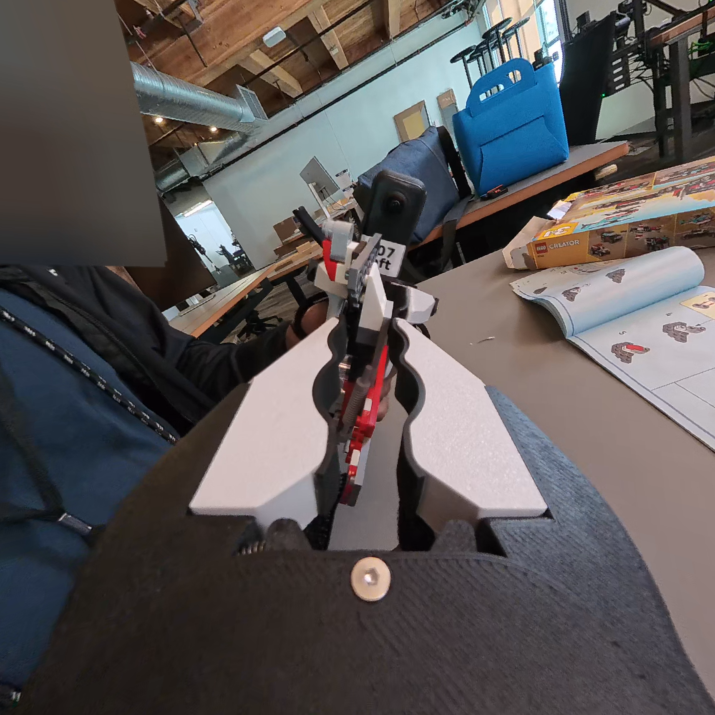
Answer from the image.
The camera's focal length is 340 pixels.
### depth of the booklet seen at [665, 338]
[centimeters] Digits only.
27.5

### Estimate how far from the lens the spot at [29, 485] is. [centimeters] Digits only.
17.8

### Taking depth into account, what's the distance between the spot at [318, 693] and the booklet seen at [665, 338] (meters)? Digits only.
0.360

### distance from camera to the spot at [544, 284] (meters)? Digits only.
0.439

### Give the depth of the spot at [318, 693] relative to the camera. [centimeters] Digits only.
4.2

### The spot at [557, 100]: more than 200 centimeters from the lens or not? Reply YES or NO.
NO

